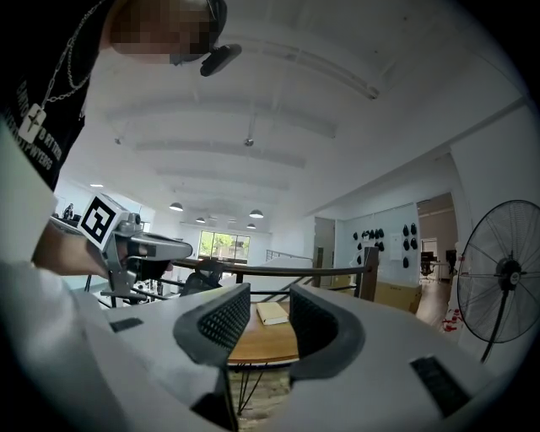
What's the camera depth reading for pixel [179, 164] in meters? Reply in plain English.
Along the camera's viewing axis, pixel [179, 164] is 3.60 metres out.
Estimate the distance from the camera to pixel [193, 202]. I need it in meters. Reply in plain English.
From the lens, pixel [193, 202] is about 5.66 metres away.
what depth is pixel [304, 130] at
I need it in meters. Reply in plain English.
The distance between the lens and pixel [304, 130] is 2.42 metres.
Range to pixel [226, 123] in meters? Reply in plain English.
The distance between the camera and pixel [226, 123] comes out to 2.34 metres.
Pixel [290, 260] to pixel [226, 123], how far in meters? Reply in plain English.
From pixel [290, 260] to pixel [226, 123] it is 3.36 metres.
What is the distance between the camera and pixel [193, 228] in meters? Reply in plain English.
The z-distance from the camera to pixel [193, 228] is 5.50 metres.
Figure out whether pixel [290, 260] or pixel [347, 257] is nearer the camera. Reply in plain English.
Weighing pixel [347, 257] against pixel [290, 260] for camera distance, the nearer is pixel [290, 260].
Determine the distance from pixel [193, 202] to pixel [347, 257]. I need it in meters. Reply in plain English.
distance from pixel [193, 202] to pixel [347, 257] is roughly 6.94 metres
